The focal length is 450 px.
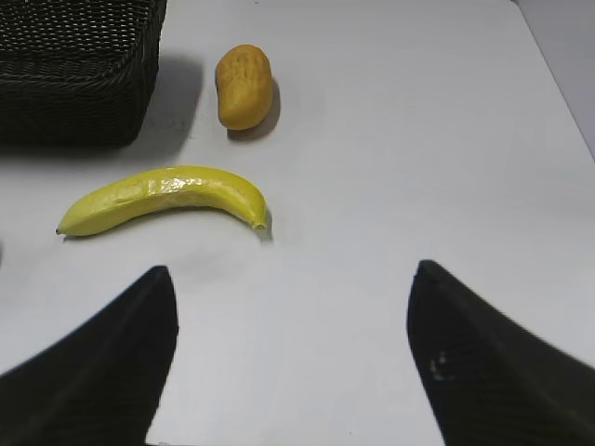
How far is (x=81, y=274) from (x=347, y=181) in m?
0.25

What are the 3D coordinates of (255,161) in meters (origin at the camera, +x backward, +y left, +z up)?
(-0.464, 0.045, 0.046)

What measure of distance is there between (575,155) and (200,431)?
411 mm

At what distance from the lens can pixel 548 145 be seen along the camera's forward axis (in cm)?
45.3

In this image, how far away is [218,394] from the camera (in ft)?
1.07

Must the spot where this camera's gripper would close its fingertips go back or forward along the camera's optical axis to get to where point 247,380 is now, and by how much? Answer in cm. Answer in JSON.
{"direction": "forward", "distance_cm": 21.0}

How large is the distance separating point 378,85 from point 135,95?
10.52 inches

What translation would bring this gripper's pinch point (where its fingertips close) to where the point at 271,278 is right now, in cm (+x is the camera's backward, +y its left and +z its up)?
(-25.9, 2.3, -3.5)

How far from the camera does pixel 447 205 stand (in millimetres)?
413

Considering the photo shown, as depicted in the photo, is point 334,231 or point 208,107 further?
point 208,107

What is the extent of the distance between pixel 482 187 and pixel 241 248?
228mm

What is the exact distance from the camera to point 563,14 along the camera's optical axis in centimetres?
52.2

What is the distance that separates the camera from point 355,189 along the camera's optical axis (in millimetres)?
432

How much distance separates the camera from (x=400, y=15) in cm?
62.3

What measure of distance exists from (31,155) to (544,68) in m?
0.58

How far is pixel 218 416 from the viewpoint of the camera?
0.32m

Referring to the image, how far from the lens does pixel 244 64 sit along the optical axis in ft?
1.58

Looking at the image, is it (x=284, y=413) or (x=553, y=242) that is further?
(x=553, y=242)

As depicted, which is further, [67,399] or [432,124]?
[432,124]

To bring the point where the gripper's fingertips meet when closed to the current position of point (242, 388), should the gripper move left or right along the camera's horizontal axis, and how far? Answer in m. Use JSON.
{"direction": "left", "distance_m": 0.040}

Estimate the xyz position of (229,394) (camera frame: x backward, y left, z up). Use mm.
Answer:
(-327, 50, -134)

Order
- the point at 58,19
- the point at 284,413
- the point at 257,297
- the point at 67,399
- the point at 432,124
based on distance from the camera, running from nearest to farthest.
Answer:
the point at 67,399 → the point at 284,413 → the point at 257,297 → the point at 432,124 → the point at 58,19

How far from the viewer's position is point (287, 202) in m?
0.43

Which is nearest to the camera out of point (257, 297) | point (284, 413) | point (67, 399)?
point (67, 399)

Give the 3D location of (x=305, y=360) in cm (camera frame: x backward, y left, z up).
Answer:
(-33.7, -0.4, -11.3)

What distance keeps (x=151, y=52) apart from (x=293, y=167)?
0.576 ft

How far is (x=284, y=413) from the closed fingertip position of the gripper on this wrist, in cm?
22.8
